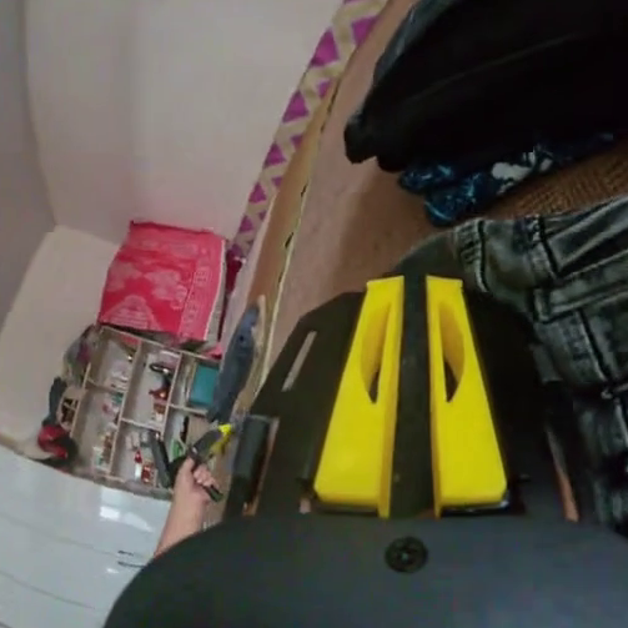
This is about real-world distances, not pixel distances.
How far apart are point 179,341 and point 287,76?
2.306 metres

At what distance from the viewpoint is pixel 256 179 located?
2605mm

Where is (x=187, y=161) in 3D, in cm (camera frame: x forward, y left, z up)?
(253.7, 100.9, 110.3)

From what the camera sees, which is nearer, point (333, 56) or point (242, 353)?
point (242, 353)

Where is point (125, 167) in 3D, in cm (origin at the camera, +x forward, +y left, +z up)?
(268.1, 163.1, 113.0)

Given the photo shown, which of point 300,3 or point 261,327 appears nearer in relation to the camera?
point 261,327

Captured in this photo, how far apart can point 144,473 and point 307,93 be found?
339.5 cm

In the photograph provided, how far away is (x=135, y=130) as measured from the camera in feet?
7.618

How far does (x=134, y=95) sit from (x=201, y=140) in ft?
1.924

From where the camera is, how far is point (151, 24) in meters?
1.574

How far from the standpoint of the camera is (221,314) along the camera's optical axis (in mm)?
3239

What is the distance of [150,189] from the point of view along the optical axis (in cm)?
287.3

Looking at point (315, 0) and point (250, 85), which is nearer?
point (315, 0)

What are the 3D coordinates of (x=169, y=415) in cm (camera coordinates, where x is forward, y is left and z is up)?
(320.9, 137.4, -92.2)

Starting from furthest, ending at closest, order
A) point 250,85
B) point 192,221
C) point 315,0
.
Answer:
point 192,221
point 250,85
point 315,0

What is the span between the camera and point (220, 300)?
323.3 centimetres

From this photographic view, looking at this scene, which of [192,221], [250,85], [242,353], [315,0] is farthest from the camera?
[192,221]

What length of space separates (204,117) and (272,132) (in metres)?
0.488

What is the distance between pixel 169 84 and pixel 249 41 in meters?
0.642

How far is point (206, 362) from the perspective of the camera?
3.374 m

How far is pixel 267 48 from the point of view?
165.7 centimetres

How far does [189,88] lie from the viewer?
77.06 inches

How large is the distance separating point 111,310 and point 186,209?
1104mm
